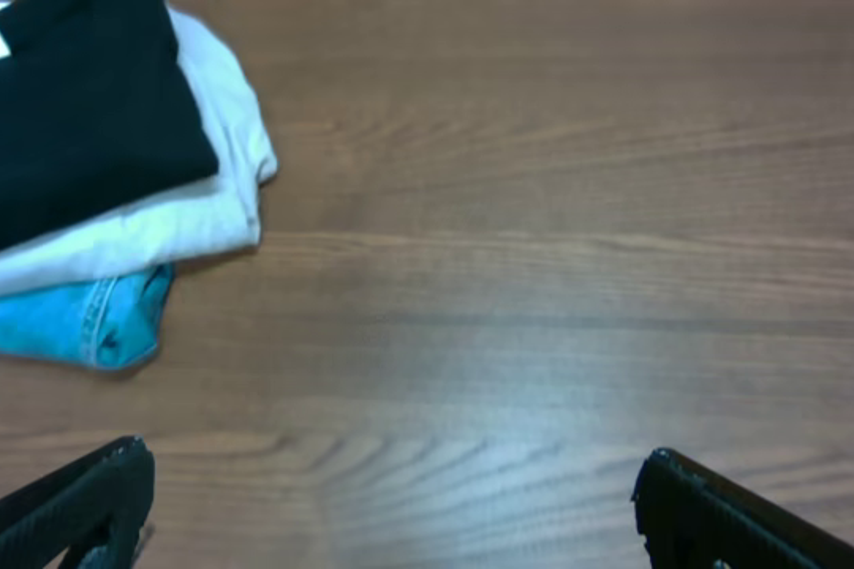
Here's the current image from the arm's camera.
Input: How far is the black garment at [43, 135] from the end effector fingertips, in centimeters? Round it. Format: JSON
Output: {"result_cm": 35}
